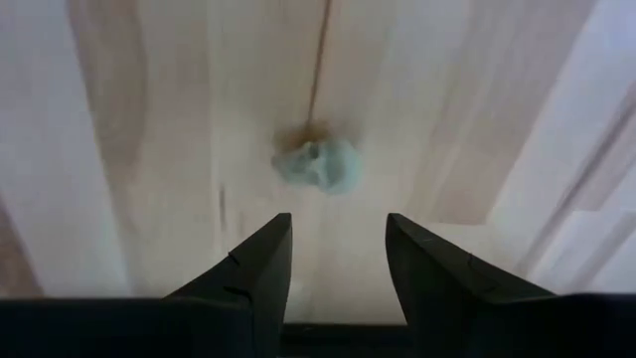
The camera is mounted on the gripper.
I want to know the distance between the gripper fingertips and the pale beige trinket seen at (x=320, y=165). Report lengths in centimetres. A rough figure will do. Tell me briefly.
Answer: It's 3 cm.
